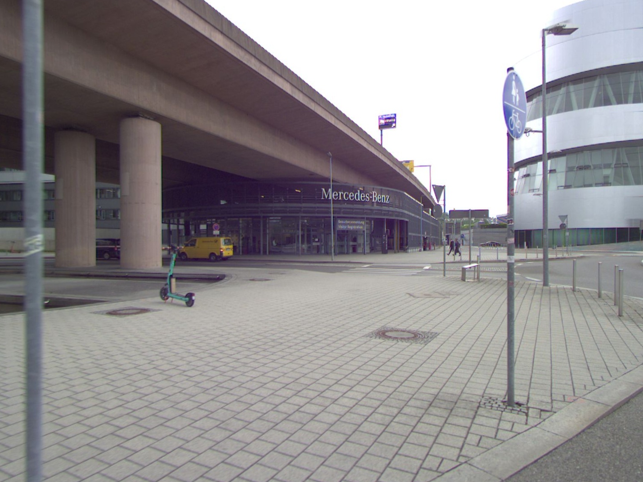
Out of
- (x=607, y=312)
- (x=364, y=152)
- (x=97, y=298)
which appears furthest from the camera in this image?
(x=364, y=152)

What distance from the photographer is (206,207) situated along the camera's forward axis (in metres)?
45.4

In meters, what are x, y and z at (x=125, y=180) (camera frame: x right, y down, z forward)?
(-9.69, -2.90, 22.01)

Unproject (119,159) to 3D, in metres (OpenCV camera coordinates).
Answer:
(-10.12, -3.92, 22.28)

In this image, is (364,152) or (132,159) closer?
(132,159)

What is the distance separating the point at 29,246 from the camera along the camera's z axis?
52.1m

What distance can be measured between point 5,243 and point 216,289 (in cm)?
5217

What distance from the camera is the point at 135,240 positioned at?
72.0 feet

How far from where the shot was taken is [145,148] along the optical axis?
72.7 ft

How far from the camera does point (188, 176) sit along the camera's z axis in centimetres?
4815

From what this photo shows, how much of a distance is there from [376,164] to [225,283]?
42.9 meters

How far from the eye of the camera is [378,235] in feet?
193

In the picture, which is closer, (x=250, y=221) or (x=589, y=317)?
(x=589, y=317)

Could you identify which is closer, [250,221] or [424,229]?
[250,221]

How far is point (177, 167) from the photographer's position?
1830 inches

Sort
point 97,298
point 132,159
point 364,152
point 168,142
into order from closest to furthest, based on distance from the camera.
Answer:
1. point 97,298
2. point 132,159
3. point 168,142
4. point 364,152

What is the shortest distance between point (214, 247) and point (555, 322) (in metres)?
31.1

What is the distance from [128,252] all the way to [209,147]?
451 inches

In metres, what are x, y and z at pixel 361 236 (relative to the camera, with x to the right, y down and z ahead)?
(4.86, -0.52, 53.53)

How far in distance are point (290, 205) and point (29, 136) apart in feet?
72.8

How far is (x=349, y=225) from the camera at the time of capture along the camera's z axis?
47680 millimetres

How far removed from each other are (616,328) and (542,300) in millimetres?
2485

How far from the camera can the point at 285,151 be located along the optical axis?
118ft
